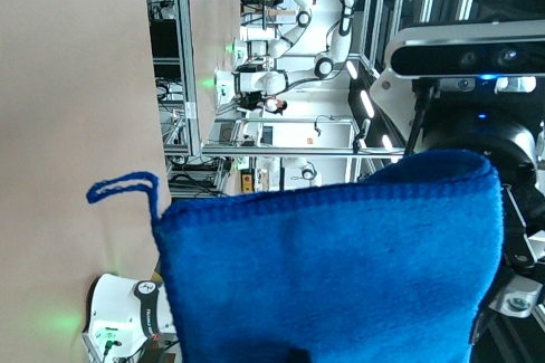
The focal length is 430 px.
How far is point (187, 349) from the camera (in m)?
0.15
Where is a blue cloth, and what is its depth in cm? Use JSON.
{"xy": [367, 275], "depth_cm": 15.0}
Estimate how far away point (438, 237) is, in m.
0.15
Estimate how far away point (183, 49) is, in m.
2.05
